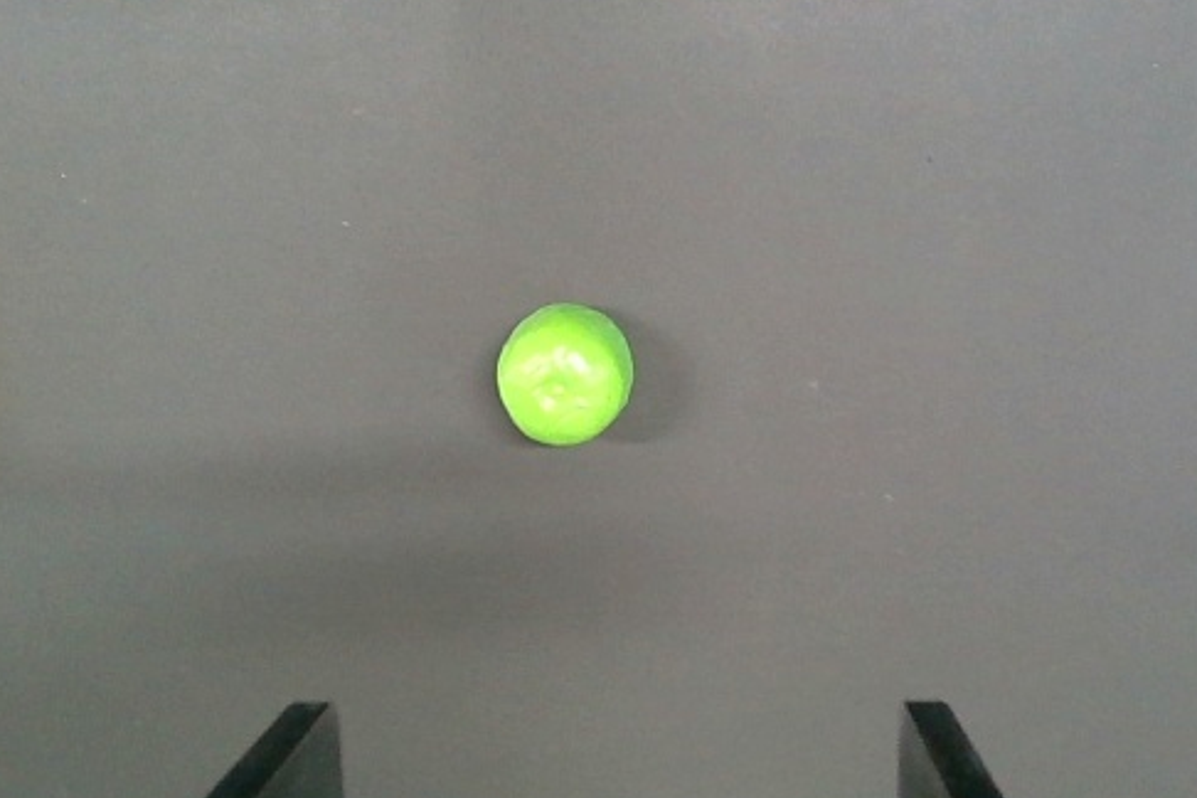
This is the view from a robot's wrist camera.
Question: How far is the apple from where the picture was taken?
A. 50.8 centimetres
B. 17.9 centimetres
C. 85.6 centimetres
D. 30.2 centimetres
Answer: A

Question: Please work out how wide the apple is.
A. 12.2 centimetres
B. 7.6 centimetres
Answer: B

